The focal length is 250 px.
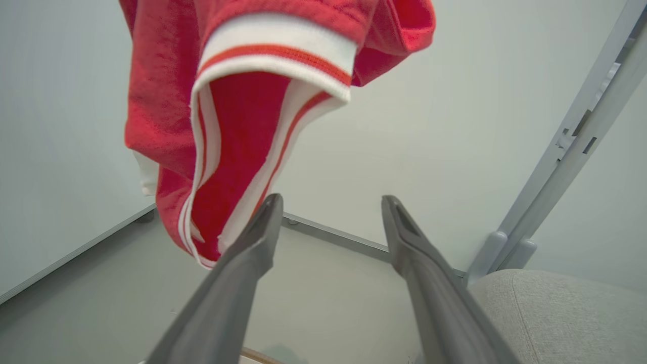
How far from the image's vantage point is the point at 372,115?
0.596 meters

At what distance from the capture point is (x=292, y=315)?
0.588 meters

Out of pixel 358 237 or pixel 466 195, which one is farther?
pixel 358 237

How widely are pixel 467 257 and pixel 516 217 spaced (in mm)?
156

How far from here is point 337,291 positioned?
0.665 metres

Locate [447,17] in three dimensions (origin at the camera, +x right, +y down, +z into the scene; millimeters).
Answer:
(234, -354, 466)

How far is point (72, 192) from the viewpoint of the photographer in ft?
1.697

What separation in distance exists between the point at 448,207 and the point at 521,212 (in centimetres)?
15.8

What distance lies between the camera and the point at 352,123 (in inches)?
24.43

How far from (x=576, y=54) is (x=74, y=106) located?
976mm

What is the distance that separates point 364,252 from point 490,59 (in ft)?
1.877

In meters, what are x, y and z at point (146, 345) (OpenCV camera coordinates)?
(-0.359, 0.288, 0.489)

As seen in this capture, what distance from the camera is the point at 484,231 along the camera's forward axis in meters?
0.625

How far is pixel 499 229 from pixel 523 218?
57 millimetres

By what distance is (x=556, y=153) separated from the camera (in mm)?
511

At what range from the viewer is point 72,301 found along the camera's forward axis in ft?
1.749

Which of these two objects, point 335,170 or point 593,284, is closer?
point 593,284

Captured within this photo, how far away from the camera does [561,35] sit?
1.395ft

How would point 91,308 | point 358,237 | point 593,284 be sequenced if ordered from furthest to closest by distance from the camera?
1. point 358,237
2. point 91,308
3. point 593,284

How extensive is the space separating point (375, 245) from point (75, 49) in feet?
2.713

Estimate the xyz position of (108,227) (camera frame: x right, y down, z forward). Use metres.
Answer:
(-0.545, 0.063, 0.613)

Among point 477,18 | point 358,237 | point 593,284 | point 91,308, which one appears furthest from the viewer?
point 358,237

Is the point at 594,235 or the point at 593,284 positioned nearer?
the point at 593,284
